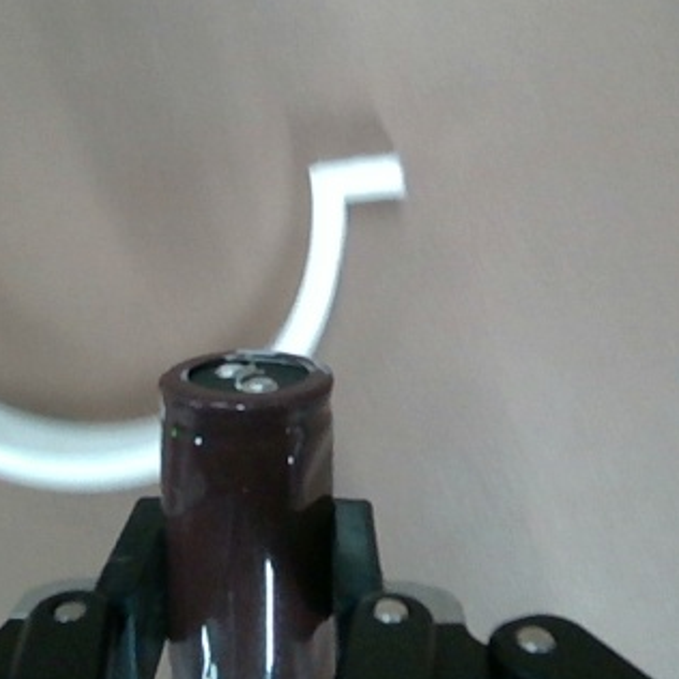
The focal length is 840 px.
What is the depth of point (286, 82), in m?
0.255
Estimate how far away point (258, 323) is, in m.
0.270
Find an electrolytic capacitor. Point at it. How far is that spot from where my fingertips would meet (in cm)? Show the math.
Where the fingertips would meet: pixel (251, 577), depth ≈ 16.4 cm
Electrolytic capacitor: pixel (243, 540), depth ≈ 13.5 cm
Ahead = object depth - fingertip depth = 13.5 - 16.4 = -2.9 cm
Right of the fingertips ≈ 0.1 cm
Down from the fingertips ≈ -1.7 cm
Total distance = √(ahead² + right² + down²) = √((-2.9)² + 0.1² + (-1.7)²) = 3.4 cm
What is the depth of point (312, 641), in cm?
14.2
